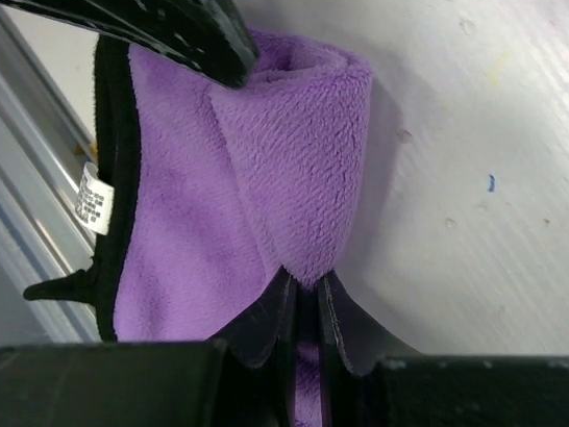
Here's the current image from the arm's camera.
The estimated depth of the spot at (x=69, y=266) from the camera is 9.0 inches.
Checking the spot at (x=164, y=240) against the spot at (x=33, y=276), the farther from the camera turns out to be the spot at (x=33, y=276).
From the camera's viewpoint, the farther of the spot at (x=57, y=246) and the spot at (x=211, y=173) is the spot at (x=57, y=246).
Relative to the camera, the spot at (x=121, y=174) sits at a depth of 6.1 inches.
